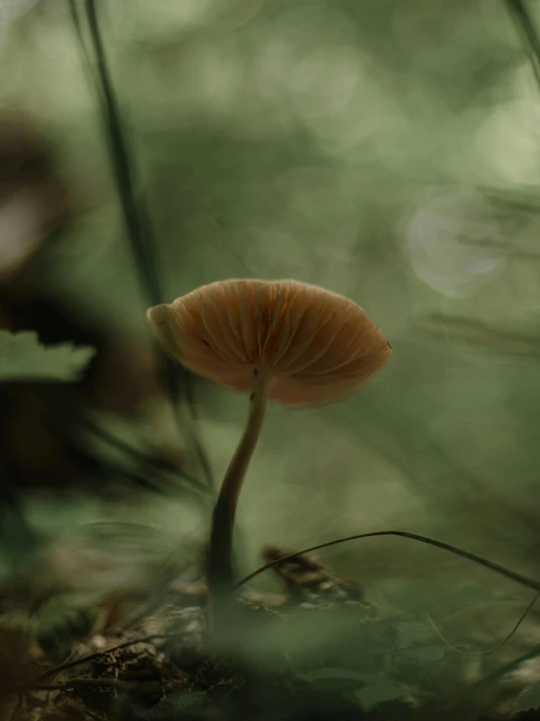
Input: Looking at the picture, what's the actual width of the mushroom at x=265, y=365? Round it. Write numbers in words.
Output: four centimetres
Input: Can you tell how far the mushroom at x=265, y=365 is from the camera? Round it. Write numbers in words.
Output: fifteen centimetres
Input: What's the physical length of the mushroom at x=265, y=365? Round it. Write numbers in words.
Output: six centimetres
